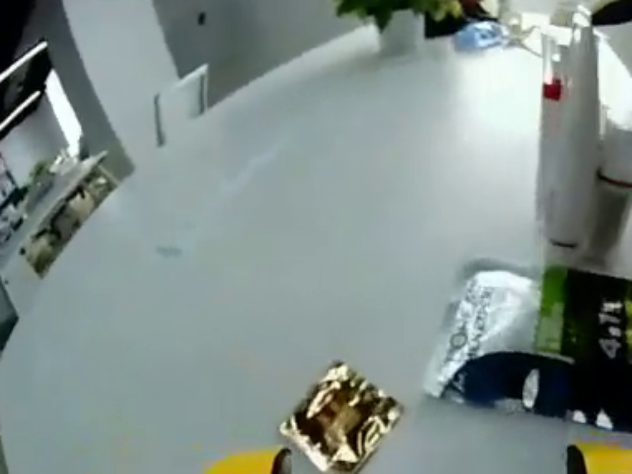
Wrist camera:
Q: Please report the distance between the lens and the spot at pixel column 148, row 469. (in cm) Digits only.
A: 21.9
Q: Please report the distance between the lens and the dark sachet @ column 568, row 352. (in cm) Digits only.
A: 16.2
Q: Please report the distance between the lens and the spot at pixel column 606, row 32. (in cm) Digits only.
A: 120.9
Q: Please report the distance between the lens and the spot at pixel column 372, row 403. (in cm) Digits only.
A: 19.6
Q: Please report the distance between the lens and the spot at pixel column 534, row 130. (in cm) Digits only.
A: 36.7
